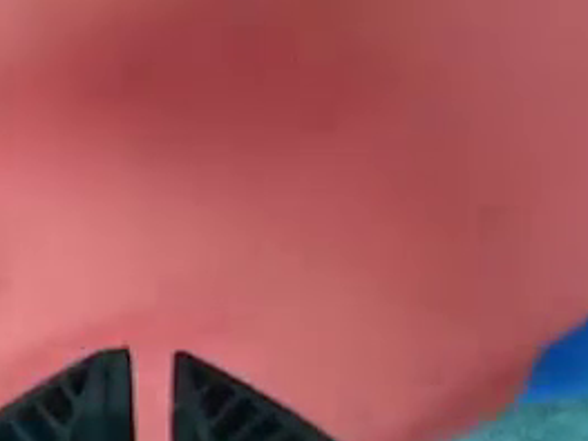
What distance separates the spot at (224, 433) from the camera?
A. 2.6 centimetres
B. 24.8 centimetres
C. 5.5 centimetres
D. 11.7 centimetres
D.

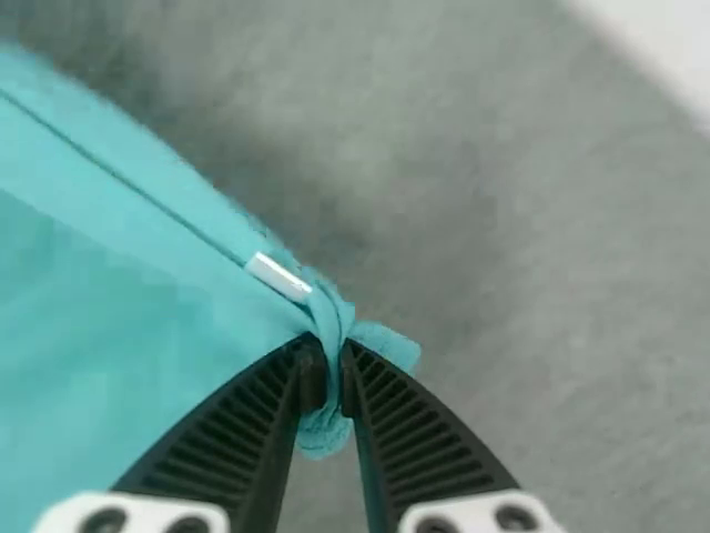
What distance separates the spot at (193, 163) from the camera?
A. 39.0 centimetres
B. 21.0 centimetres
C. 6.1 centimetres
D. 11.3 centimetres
B.

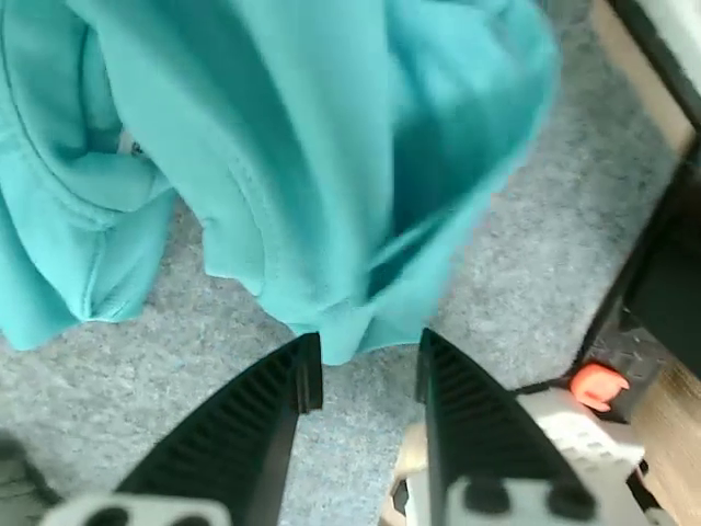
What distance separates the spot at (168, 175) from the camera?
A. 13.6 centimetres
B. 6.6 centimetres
A.

